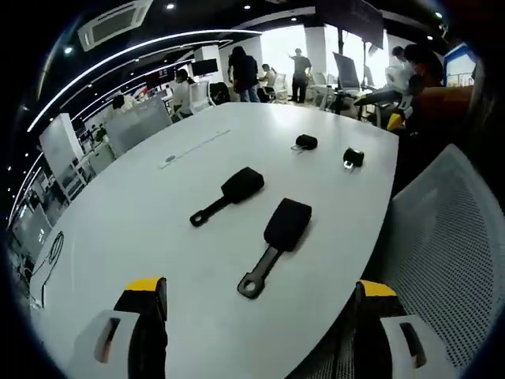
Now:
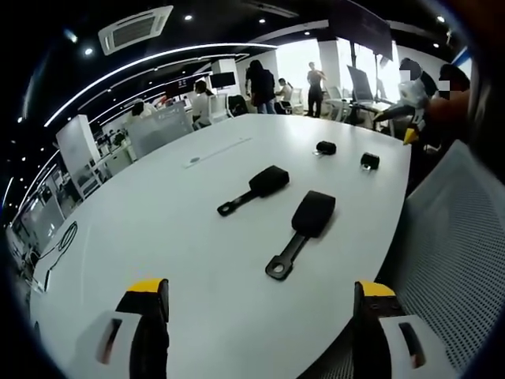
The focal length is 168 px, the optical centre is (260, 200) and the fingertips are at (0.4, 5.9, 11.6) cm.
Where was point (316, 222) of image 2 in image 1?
[289, 235]
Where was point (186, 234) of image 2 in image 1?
[160, 244]
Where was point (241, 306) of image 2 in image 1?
[213, 324]
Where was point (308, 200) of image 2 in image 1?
[281, 210]
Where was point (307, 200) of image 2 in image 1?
[280, 210]
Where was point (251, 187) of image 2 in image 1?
[224, 193]
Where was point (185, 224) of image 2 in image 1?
[159, 232]
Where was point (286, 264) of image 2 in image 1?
[258, 282]
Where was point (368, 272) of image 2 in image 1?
[345, 285]
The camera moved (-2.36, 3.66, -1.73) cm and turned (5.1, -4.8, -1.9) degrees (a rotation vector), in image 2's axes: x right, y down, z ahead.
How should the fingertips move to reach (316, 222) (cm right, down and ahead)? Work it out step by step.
In image 1: (289, 235)
Lens distortion: small
With the camera's turn undone = (289, 235) rotated by (-5.1, 4.8, 1.9) degrees = (303, 253)
Disparity in y = 253 − 222 = 31 px
Pixels from centre = 253 − 200 = 53 px
Depth = (focal length × move down − pixels from centre × move ahead) ÷ disparity = (168 × 3.66 − 53 × (-1.73)) ÷ 31 = (614.88 − (-91.69)) ÷ 31 = 706.57 ÷ 31 = 22.8 cm
Right of the camera ≈ 7.9 cm
Down from the camera ≈ 3.1 cm
Offset = (right, down, depth) − fingertips = (7.9, 3.1, 22.8) − (0.4, 5.9, 11.6) = (7.5, -2.8, 11.2) cm
Between the fingers? no
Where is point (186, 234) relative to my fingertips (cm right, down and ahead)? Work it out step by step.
In image 1: (160, 244)
Lens distortion: too large to triangulate
Estimated depth ≈ 27.6 cm
Right of the camera ≈ -13.3 cm
Down from the camera ≈ 6.1 cm
Offset = (right, down, depth) − fingertips = (-13.3, 6.1, 27.6) − (0.4, 5.9, 11.6) = (-13.7, 0.2, 16.0) cm
Between the fingers? no
